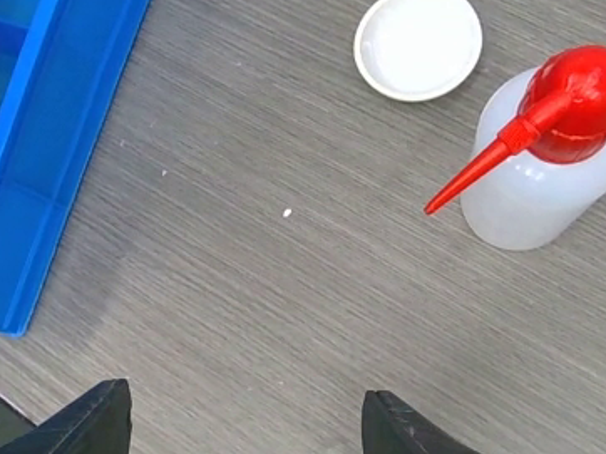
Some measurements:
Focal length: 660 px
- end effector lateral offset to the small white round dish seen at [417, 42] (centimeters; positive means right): +8.9
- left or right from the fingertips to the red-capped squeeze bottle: right
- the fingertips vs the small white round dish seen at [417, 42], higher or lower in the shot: lower
